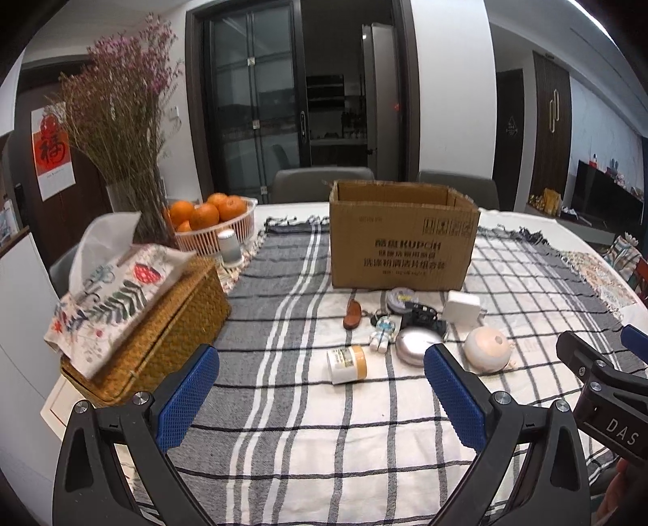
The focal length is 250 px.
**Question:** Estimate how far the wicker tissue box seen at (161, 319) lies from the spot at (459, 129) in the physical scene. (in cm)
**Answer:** 179.8

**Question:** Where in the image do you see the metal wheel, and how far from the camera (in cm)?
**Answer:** not in this picture

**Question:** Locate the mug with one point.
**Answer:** mug not found

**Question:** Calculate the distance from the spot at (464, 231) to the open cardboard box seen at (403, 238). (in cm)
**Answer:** 9.7

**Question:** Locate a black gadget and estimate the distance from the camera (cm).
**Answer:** (421, 317), 31.1 centimeters

